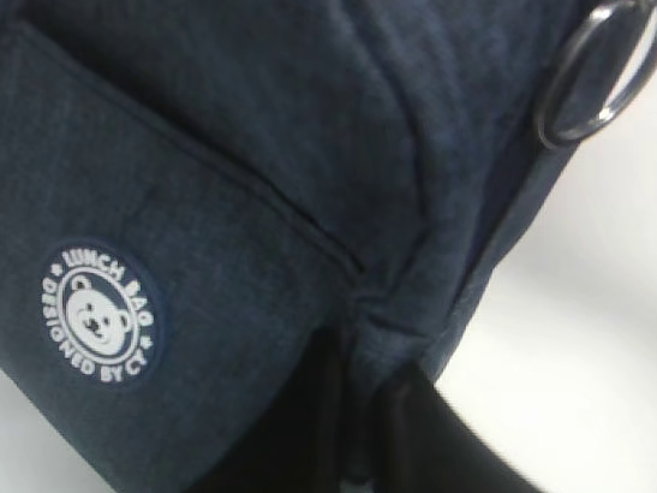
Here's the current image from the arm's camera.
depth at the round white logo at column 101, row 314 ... 134 millimetres
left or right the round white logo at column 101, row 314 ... left
